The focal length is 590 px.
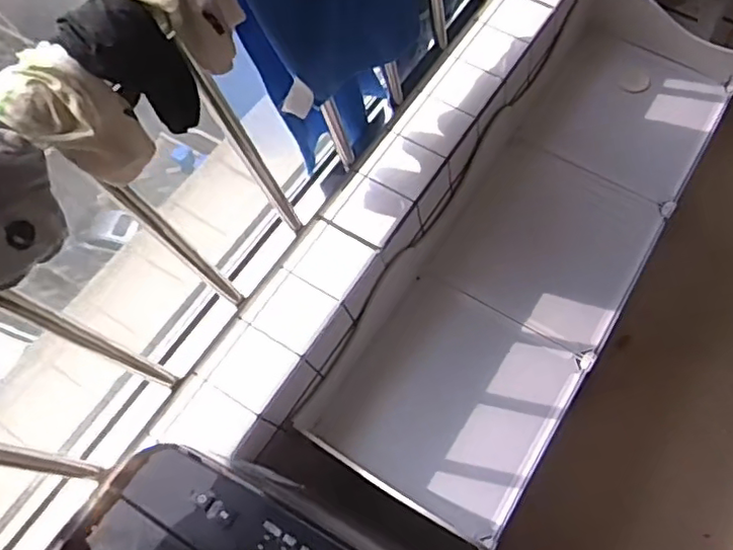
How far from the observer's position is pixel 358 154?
897mm

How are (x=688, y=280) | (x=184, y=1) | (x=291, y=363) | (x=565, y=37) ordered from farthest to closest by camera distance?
(x=688, y=280)
(x=565, y=37)
(x=291, y=363)
(x=184, y=1)

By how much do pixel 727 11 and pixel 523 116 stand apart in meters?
0.67

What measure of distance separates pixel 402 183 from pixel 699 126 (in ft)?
2.15

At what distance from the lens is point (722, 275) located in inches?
57.53

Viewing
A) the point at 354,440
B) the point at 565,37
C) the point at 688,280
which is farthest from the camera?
the point at 688,280

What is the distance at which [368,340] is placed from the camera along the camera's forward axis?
3.308 ft

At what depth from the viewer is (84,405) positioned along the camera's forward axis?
0.96m

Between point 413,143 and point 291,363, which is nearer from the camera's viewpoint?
point 291,363

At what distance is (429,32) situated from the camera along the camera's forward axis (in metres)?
0.94

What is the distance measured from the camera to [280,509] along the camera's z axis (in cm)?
56.2

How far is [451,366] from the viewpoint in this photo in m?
1.00

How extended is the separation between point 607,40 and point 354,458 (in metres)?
0.93

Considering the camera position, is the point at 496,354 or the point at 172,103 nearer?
the point at 172,103

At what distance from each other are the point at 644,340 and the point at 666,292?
160 mm

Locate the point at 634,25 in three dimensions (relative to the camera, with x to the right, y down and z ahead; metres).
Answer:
(0.528, -0.493, 1.094)

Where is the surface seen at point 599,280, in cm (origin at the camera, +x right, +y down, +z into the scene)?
(42.8, 0.9, 103.2)

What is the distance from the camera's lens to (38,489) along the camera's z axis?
35.04 inches

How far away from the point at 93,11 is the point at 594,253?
2.828ft

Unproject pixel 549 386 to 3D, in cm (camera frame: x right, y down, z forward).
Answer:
(31.8, 19.3, 99.0)

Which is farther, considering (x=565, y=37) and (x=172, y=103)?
(x=565, y=37)

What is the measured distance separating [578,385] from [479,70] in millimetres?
589

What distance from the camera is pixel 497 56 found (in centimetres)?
106.9
